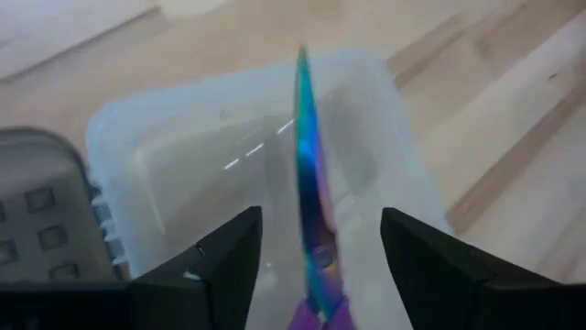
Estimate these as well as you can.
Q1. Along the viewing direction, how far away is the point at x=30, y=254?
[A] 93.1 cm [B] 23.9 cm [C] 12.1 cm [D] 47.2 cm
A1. C

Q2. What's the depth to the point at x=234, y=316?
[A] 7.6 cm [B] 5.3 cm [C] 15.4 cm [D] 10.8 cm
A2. A

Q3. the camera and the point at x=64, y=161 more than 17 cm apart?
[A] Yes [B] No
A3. B

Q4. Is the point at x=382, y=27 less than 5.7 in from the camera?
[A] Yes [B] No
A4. B

